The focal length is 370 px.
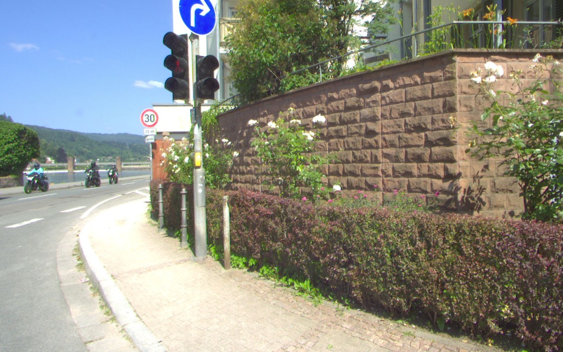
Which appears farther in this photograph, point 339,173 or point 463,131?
point 339,173

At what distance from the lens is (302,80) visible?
6.42 metres

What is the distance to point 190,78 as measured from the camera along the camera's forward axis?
4.99 meters

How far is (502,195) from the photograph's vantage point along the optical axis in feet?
13.2

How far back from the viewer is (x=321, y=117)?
505 centimetres

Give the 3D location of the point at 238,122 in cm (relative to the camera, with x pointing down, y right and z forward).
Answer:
(-113, -93, 809)

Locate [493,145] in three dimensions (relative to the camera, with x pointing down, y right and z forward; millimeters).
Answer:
(-276, 2008, 3352)

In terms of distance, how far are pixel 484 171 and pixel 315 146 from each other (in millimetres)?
2207

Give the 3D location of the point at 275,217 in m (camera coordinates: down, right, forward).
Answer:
(0.44, -0.07, 4.14)

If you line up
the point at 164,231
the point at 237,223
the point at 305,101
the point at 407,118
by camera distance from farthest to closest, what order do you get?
the point at 164,231 > the point at 305,101 > the point at 237,223 > the point at 407,118

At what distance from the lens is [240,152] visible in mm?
8014

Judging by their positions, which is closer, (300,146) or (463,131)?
(463,131)

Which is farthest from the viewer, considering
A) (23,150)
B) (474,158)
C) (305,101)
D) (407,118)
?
(23,150)

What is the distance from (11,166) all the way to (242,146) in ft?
83.6

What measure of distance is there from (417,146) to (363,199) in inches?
38.1

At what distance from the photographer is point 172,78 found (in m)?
4.84

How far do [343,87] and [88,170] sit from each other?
25.1 meters

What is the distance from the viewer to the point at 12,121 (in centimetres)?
2626

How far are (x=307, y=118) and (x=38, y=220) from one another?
8.19 m

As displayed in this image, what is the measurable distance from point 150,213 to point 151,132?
3094 mm

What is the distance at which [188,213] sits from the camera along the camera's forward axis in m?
6.23

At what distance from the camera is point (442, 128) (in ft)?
13.6

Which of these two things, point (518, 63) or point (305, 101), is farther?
point (305, 101)
